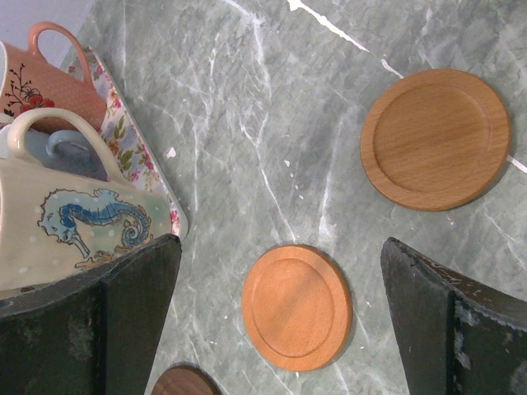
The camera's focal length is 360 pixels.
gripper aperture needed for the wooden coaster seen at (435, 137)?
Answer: 88 mm
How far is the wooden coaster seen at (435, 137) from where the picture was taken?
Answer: 221 mm
